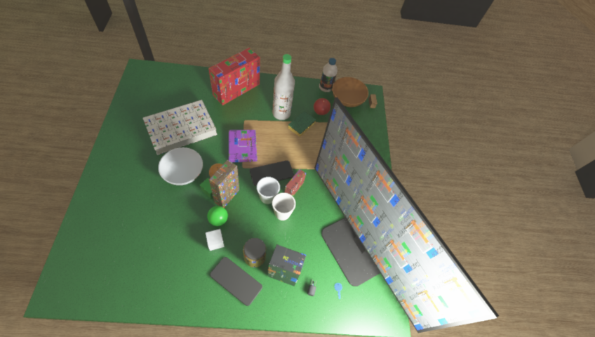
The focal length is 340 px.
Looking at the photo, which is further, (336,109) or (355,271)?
(355,271)

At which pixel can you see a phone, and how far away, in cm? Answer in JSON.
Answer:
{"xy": [236, 281], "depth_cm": 107.5}

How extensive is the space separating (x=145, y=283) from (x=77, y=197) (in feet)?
1.300

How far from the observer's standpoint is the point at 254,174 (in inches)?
49.95

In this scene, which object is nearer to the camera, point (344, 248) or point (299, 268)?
point (299, 268)

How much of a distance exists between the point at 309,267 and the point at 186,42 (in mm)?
2192

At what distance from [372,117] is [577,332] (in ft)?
5.493

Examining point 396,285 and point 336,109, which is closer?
point 336,109

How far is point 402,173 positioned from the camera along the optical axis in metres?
2.249

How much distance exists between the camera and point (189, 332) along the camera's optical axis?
5.456ft

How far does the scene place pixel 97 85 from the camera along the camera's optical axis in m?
2.349

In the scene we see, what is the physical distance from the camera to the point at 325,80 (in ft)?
4.816

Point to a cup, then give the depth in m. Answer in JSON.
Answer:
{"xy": [268, 189], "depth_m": 1.245}

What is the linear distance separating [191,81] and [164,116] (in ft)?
0.773

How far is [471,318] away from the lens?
73.9 cm

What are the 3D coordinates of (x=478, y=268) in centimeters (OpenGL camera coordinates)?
(105.2, -58.0, -197.9)

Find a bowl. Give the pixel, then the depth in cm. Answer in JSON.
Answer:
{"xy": [180, 166], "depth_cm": 126.1}

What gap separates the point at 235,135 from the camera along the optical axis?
133.0 cm

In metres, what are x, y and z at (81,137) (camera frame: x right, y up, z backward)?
(-1.354, 0.195, -2.134)

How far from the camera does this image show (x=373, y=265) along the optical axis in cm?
114.5

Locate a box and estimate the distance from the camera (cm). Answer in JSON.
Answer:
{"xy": [224, 183], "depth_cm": 108.2}
